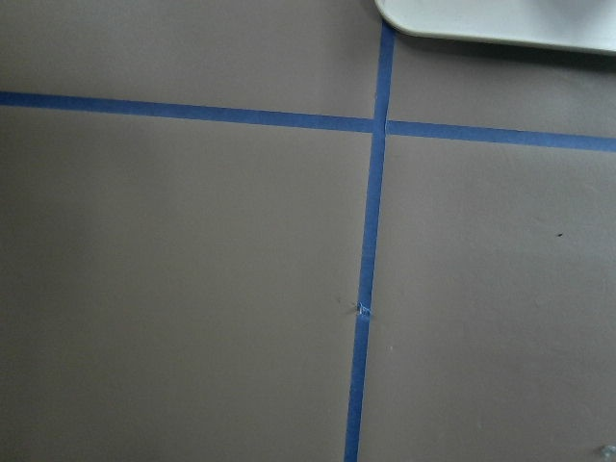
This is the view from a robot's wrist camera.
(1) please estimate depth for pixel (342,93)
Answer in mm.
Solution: 318 millimetres.
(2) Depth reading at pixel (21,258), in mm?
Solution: 328 millimetres.
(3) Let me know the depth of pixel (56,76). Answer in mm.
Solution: 321 millimetres.
